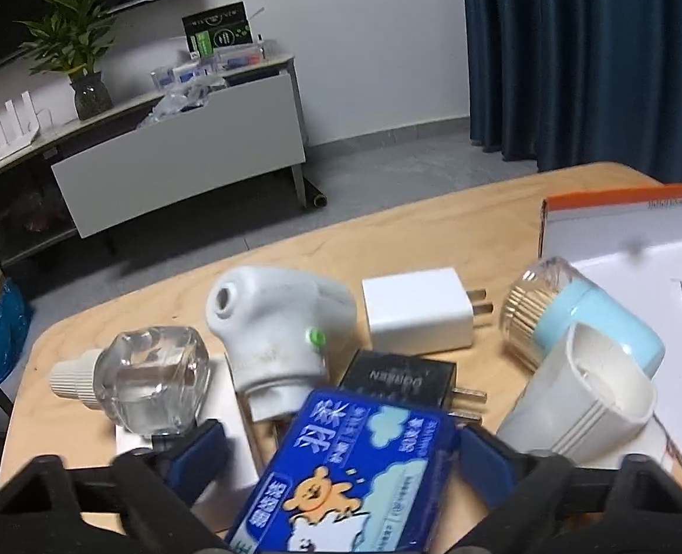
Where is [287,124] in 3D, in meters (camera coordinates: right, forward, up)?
(-0.134, 1.026, 0.382)

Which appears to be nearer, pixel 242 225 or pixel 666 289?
pixel 666 289

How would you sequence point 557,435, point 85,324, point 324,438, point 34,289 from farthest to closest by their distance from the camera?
point 34,289 → point 85,324 → point 324,438 → point 557,435

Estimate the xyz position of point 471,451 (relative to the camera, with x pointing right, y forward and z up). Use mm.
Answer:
(41, 121, -54)

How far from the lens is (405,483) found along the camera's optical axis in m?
0.119

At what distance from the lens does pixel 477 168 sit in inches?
54.68

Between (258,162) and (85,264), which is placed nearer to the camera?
(258,162)

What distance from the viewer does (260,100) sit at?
3.184 ft

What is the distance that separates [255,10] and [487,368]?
148.8cm

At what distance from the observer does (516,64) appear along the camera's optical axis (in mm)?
1200

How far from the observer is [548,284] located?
0.171m

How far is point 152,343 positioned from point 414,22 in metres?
1.658

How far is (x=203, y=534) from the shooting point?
0.061 metres

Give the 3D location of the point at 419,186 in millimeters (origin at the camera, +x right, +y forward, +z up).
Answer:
(242, 1315, 285)

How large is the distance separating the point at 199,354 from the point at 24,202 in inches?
50.97

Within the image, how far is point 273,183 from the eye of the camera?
4.891ft

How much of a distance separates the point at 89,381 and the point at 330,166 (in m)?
1.478

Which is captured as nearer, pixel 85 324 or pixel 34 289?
pixel 85 324

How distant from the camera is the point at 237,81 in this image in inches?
40.25

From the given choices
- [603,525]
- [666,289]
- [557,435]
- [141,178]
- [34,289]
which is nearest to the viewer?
[603,525]

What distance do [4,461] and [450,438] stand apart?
0.248 m

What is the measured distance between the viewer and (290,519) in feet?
0.375

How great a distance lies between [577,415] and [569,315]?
0.185ft
